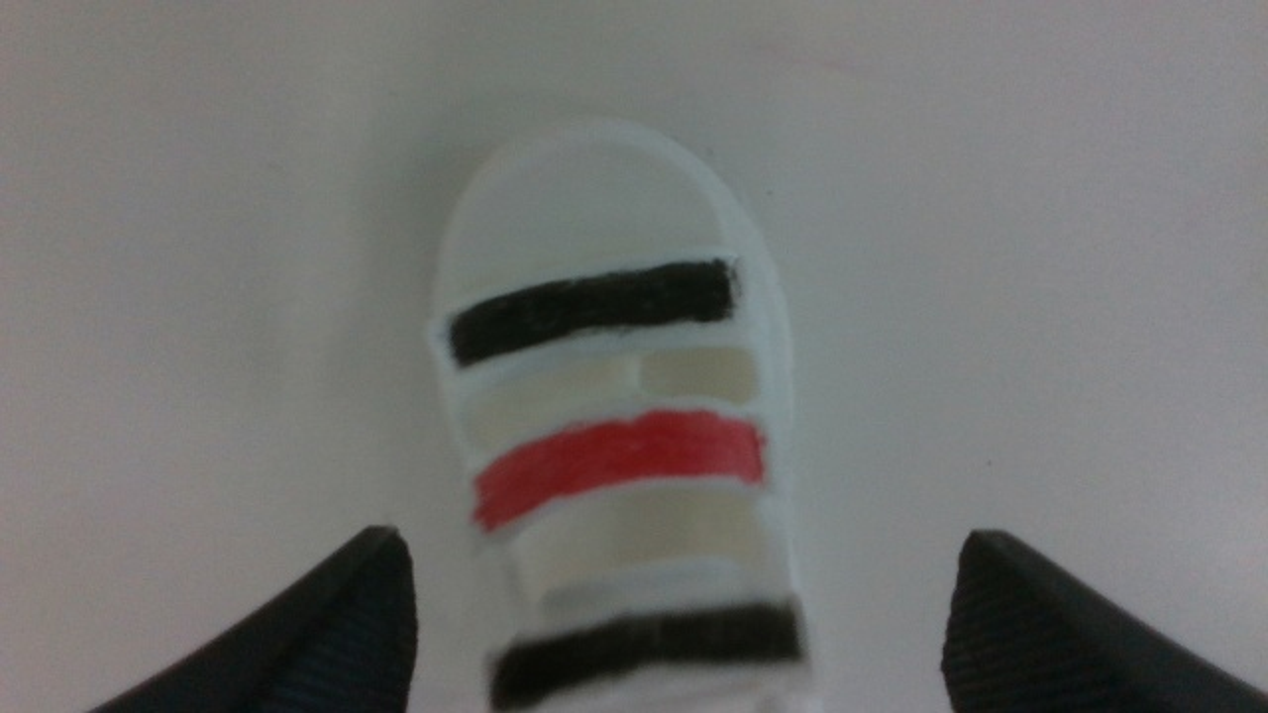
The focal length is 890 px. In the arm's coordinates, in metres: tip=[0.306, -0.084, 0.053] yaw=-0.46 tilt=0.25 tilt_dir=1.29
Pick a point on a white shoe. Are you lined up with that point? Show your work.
White shoe: pixel (609, 428)
Spot straight below the gripper: (676, 602)
Error right in the picture ≈ -0.008 m
Error up in the picture ≈ 0.024 m
Picture right, in the arm's axes = (cos(yaw), sin(yaw)) = (cos(-0.46), sin(-0.46)) = (0.896, -0.444)
Picture up, in the arm's axes = (-sin(yaw), cos(yaw)) = (0.444, 0.896)
Move = error right · picture right + error up · picture up = -0.008 · (0.896, -0.444) + 0.024 · (0.444, 0.896) = (0.003, 0.025) m
Goal = tip + move = (0.306, -0.084) + (0.003, 0.025) = (0.309, -0.059) m
Length of the move = √(0.003² + 0.025²) = 0.025 m
Lined up (within 0.02 m)? 0.025 ≥ 0.02, so no
